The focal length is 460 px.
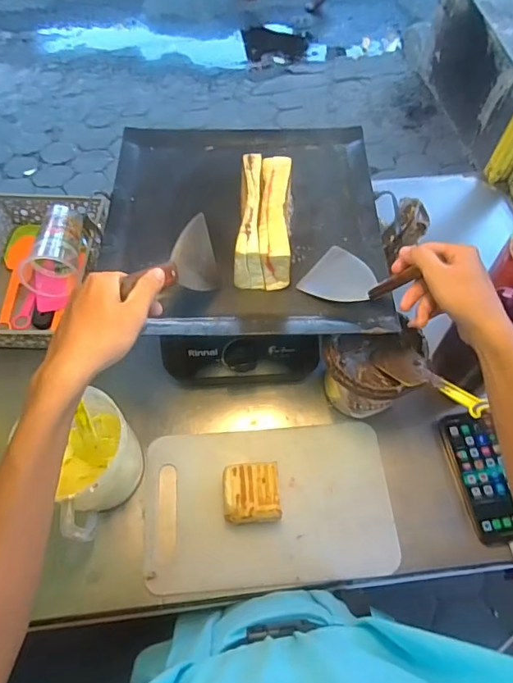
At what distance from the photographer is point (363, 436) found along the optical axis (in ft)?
2.179

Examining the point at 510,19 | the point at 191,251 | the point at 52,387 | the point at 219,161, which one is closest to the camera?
the point at 52,387

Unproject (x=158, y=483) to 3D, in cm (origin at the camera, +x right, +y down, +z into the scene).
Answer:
(-13.4, 19.2, 63.2)

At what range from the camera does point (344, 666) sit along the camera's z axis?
311 mm

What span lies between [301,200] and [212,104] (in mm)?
1990

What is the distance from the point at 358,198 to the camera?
0.684 meters

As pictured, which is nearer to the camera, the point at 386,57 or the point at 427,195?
the point at 427,195

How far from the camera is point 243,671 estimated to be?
336mm

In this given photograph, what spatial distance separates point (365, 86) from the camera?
2.296m

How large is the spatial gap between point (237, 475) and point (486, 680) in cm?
35.7

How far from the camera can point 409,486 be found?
628mm

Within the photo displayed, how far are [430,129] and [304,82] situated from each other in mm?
698

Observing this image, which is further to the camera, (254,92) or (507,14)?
(254,92)

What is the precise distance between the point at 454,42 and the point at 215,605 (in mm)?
2427

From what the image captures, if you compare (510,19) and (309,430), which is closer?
(309,430)

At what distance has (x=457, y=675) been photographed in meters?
0.291

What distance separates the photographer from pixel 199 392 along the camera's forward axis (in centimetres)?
72.0

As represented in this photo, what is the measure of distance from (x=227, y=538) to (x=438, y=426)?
0.330 metres

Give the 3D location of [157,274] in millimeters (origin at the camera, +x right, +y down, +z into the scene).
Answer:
(-94, -64, 439)

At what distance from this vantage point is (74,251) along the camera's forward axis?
75.1 cm

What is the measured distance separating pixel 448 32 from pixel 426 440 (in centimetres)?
221.7

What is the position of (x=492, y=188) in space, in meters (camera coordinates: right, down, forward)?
(0.460, -0.299, 0.898)

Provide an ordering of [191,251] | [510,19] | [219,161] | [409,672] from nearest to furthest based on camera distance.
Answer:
[409,672] → [191,251] → [219,161] → [510,19]
